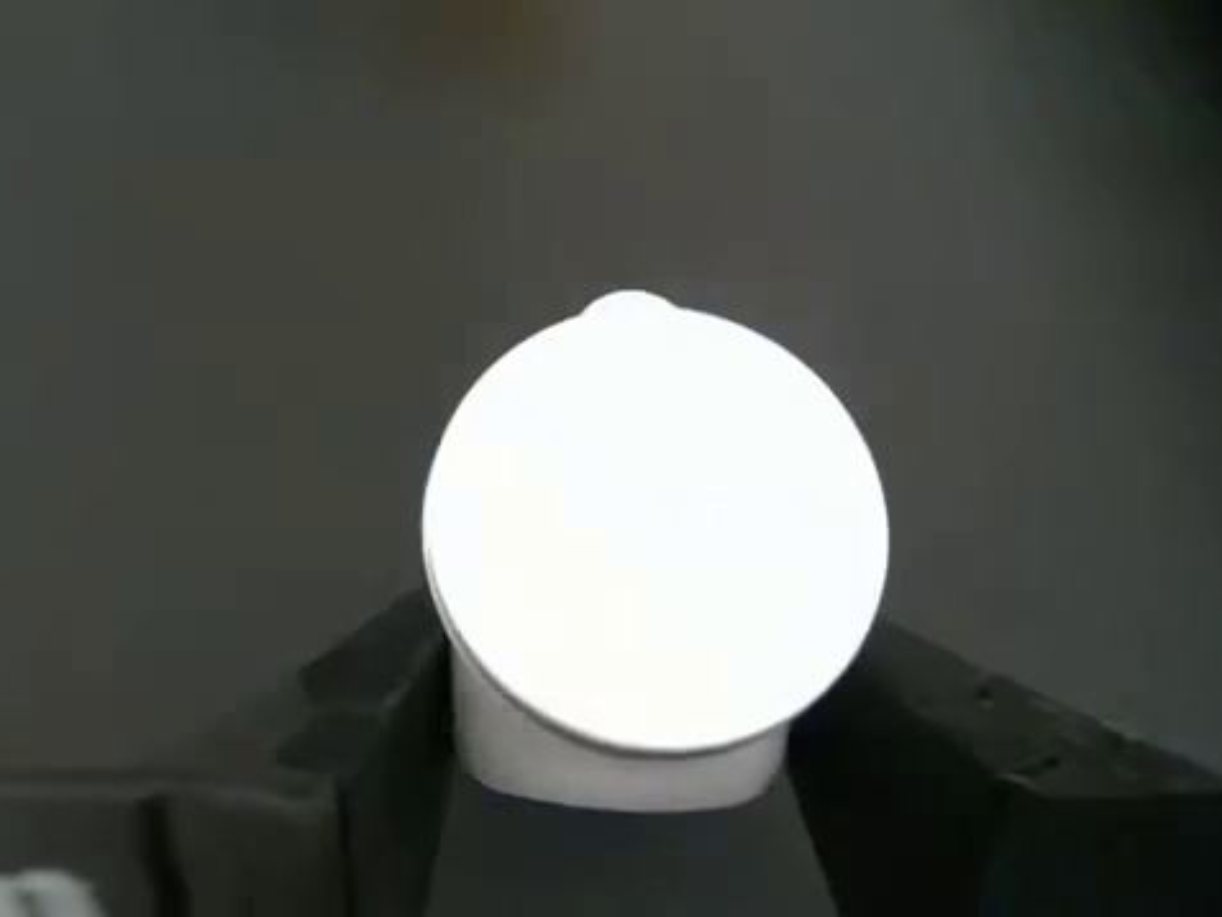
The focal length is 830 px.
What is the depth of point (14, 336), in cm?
16.7
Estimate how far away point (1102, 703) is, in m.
0.145
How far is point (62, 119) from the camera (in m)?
0.185
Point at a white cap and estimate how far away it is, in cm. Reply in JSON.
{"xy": [657, 518], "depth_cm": 7.2}
